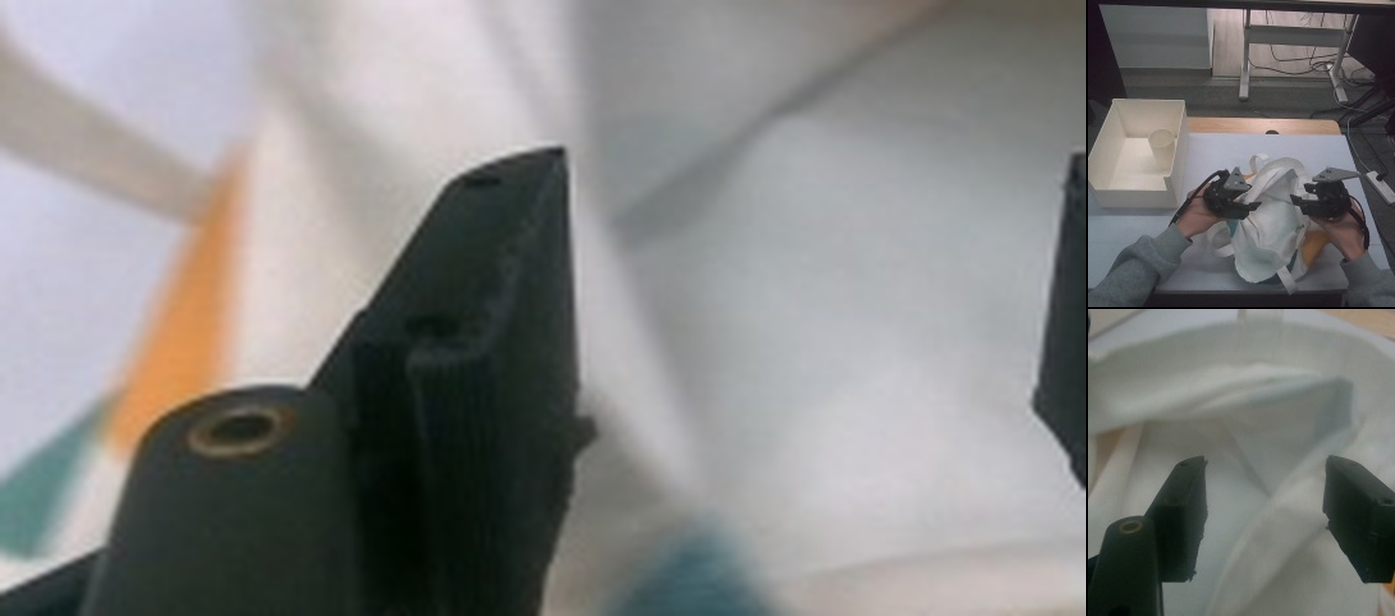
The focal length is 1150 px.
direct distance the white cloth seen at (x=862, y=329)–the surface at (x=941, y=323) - 15 millimeters
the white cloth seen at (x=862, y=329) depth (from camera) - 216 millimeters
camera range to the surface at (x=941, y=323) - 213 millimeters
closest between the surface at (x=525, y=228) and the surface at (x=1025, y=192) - the surface at (x=525, y=228)
